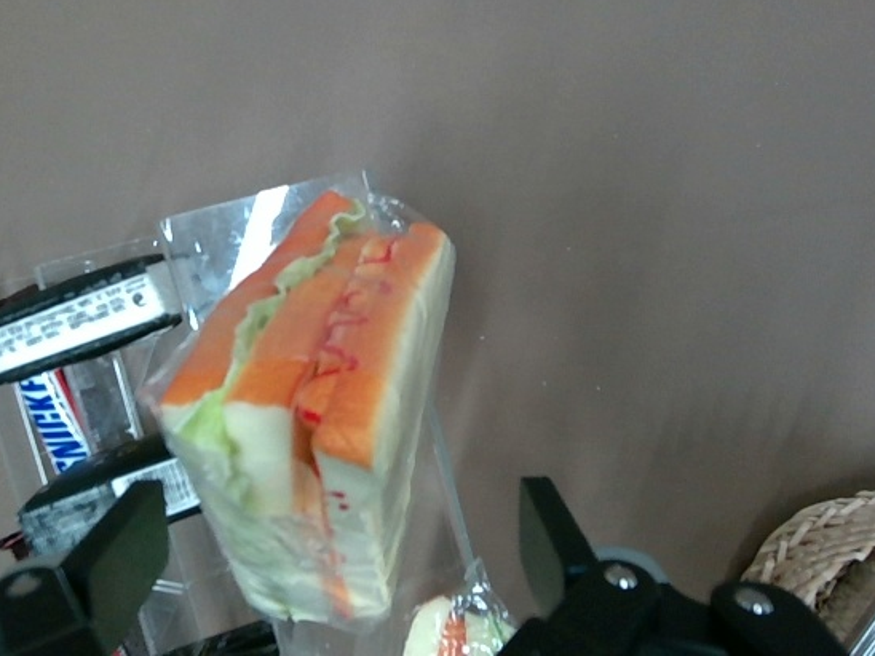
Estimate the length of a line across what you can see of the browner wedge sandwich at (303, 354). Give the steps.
Physical size ≈ 13.6 cm
Edge pixels: (255, 607), (334, 192)
Size in the image = sqrt((334 - 255)^2 + (607 - 192)^2) = 422 px
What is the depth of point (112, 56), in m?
0.359
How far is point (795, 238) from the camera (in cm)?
36.7
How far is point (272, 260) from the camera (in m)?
0.164
